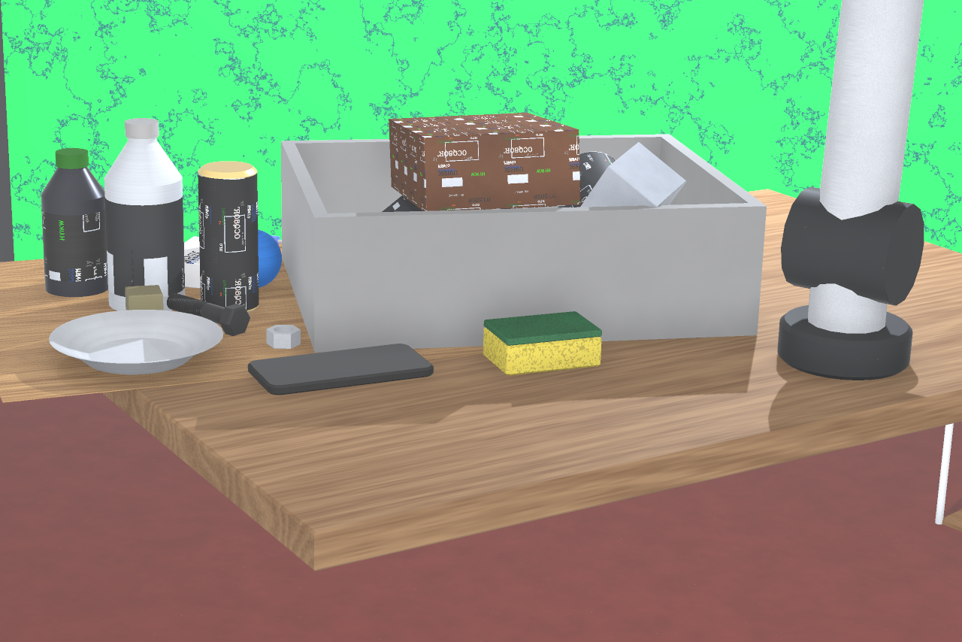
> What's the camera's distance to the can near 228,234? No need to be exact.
Roughly 1.7 meters
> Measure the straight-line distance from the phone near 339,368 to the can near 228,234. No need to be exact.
Roughly 0.2 meters
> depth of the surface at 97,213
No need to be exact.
Roughly 1.7 meters
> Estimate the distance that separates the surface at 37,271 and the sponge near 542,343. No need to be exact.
Roughly 0.5 meters
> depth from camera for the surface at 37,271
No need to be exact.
Roughly 1.8 meters
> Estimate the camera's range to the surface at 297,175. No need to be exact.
Roughly 1.7 meters
